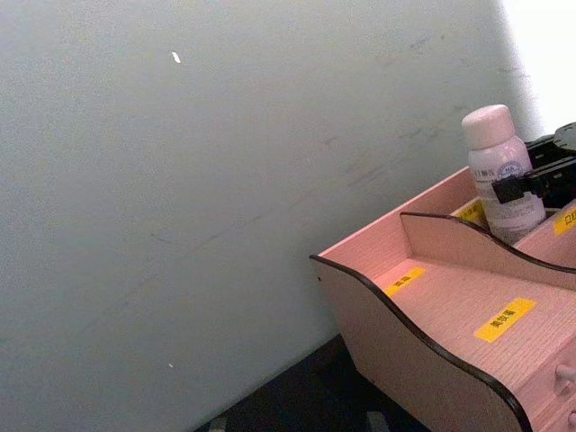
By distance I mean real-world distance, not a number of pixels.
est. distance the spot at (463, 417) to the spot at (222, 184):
0.310 m.
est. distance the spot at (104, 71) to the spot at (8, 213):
0.163 m.
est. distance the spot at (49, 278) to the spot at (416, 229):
0.387 m.
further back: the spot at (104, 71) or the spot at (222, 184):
The spot at (222, 184).
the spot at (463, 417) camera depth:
0.250 m.
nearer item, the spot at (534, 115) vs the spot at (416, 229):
The spot at (416, 229).
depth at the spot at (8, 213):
0.332 m.
